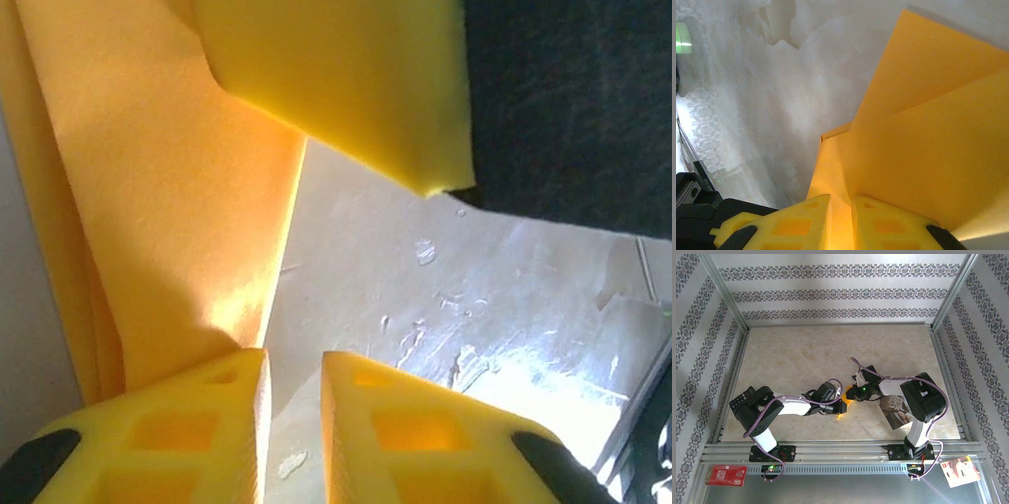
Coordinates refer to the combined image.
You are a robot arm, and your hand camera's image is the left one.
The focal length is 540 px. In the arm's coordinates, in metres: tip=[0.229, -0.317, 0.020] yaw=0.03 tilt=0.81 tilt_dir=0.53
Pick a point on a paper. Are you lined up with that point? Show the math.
Paper: pixel (135, 150)
Going straight down, the gripper lands at: (267, 362)
Offset right in the picture ≈ -0.027 m
Offset up in the picture ≈ 0.040 m
Picture right, in the arm's axes = (cos(yaw), sin(yaw)) = (cos(0.03), sin(0.03)) = (1.000, 0.030)
Picture up, in the arm's axes = (-sin(yaw), cos(yaw)) = (-0.030, 1.000)
Move = offset right × picture right + offset up × picture up = -0.027 × (1.000, 0.030) + 0.040 × (-0.030, 1.000) = (-0.028, 0.039) m
Goal = tip + move = (0.229, -0.317) + (-0.028, 0.039) = (0.201, -0.278) m
Length of the move = √((-0.028)² + 0.039²) = 0.048 m
Lined up (within 0.02 m)? 0.048 ≥ 0.02, so no
